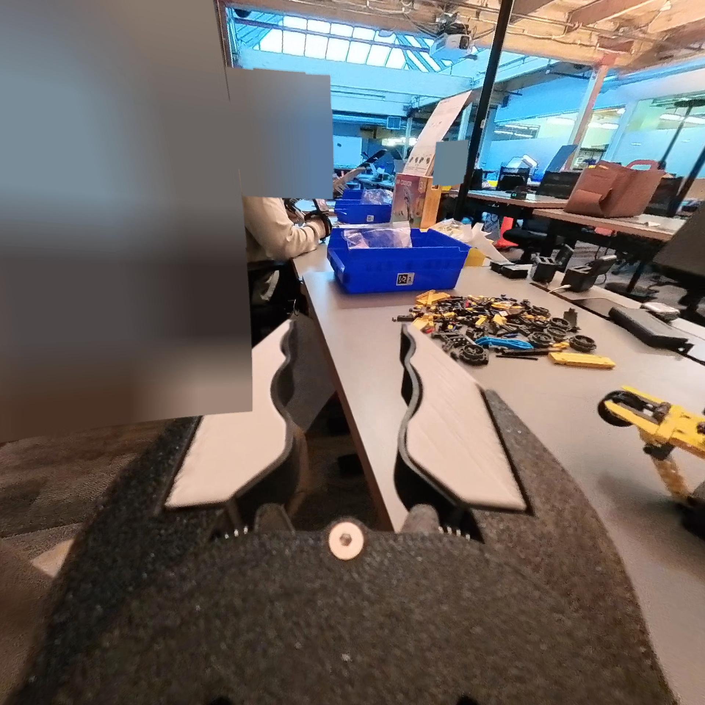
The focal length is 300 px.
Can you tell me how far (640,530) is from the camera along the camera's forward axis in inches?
9.82

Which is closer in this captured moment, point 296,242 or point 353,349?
point 353,349

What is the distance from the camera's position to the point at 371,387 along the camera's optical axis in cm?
39.3

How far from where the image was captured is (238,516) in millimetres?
63

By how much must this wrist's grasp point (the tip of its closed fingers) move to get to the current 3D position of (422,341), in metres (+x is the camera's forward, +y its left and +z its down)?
(-0.036, -0.028, 0.010)

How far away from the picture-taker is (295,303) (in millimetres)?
863

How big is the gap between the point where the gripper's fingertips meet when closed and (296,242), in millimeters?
960

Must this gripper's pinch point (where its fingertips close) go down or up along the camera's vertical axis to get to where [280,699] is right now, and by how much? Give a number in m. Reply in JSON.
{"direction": "down", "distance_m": 0.058}

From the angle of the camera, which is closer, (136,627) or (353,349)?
(136,627)

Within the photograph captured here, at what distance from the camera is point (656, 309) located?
0.61 m

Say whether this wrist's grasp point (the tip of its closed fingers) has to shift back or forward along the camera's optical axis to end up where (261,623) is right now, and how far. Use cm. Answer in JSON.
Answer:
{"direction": "back", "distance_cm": 11.0}

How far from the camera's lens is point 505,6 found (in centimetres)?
127.1

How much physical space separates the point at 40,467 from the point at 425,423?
1.58 metres

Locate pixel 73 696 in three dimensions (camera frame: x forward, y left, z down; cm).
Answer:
(3.7, 3.5, 4.3)

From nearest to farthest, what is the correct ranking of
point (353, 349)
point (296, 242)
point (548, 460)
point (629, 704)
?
point (629, 704), point (548, 460), point (353, 349), point (296, 242)

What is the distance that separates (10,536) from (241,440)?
1390 millimetres

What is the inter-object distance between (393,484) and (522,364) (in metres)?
0.31

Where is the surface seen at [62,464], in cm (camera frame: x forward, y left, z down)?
(108.9, 106.7, 41.3)

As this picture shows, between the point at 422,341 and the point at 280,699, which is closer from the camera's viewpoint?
the point at 280,699

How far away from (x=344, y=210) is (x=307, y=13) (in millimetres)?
5019

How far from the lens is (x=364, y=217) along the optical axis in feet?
5.50

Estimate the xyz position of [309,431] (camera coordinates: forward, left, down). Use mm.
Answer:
(1276, 184, 341)

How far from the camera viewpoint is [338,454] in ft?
3.89

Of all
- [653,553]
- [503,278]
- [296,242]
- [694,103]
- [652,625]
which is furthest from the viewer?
[694,103]

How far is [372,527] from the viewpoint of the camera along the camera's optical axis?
95.7cm

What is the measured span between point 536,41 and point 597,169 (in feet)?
17.78

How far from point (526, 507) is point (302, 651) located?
4.9 cm
